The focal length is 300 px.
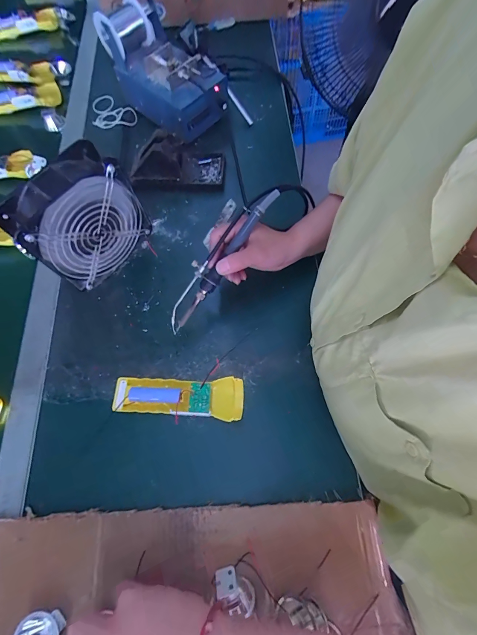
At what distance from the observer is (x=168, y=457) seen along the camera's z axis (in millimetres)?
363

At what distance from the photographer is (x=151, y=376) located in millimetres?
397

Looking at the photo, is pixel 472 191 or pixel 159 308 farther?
pixel 159 308

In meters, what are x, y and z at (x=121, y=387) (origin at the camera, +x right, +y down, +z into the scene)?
(-0.152, 0.091, 0.382)

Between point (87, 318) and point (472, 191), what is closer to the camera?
point (472, 191)

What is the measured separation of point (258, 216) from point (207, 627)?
383 millimetres

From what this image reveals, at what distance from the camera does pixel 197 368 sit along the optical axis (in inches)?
15.72

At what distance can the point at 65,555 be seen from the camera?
32.5 cm

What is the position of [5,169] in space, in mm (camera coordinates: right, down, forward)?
(-404, -256, 511)

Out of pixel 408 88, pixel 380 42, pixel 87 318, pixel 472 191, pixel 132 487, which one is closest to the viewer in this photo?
pixel 472 191

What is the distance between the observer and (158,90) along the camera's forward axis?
0.504m

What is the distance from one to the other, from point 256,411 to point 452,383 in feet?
0.778

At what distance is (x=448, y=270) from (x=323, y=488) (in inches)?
11.04

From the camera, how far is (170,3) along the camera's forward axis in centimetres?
60.4

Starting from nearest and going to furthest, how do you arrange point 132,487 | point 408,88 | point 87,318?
point 408,88
point 132,487
point 87,318

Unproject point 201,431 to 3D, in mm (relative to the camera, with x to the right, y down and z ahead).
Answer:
(-46, 143, 370)

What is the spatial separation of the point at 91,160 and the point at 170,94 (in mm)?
246

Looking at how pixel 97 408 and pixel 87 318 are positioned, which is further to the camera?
pixel 87 318

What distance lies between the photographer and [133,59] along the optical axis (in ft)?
1.658

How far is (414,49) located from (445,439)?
30.5 centimetres

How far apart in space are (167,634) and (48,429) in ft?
0.870

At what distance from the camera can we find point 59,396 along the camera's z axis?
0.392 m

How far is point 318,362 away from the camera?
33.2 cm
